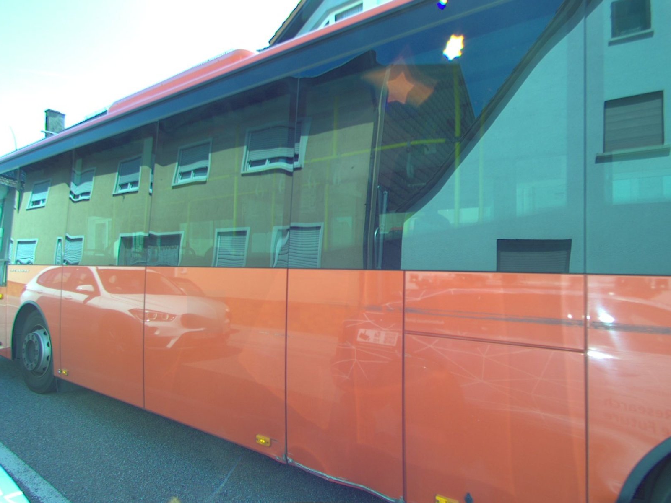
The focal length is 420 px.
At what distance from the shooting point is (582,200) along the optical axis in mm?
1865

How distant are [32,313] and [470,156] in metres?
5.12

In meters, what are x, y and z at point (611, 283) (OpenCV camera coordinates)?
(1.04, 0.12, 1.65)

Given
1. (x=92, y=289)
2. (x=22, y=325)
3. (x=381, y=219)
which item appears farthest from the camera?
(x=22, y=325)

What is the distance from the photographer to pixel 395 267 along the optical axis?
2063 millimetres

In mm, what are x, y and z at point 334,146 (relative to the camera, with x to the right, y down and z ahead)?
(-8, -638, 2628)

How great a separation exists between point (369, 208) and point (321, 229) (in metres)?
0.35

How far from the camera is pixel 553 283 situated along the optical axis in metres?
1.72

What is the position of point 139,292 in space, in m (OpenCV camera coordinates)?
(-1.59, 0.32, 3.30)

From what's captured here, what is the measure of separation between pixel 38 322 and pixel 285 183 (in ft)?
10.9

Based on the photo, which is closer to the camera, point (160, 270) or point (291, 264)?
point (291, 264)

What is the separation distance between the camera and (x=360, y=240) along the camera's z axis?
7.45 feet

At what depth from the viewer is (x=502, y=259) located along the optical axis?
6.10ft

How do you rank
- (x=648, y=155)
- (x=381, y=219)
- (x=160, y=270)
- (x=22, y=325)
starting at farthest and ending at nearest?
(x=22, y=325)
(x=160, y=270)
(x=381, y=219)
(x=648, y=155)

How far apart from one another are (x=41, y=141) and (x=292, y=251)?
4188 millimetres

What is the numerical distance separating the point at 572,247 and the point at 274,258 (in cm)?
160

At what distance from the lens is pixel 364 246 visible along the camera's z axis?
7.29 ft

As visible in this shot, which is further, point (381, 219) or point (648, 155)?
point (381, 219)

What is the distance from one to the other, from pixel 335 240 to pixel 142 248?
1704 mm

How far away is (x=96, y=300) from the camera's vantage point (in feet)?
12.0

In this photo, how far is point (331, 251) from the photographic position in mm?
2331

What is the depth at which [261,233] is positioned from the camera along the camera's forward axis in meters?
2.73

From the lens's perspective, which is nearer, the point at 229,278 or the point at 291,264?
the point at 291,264
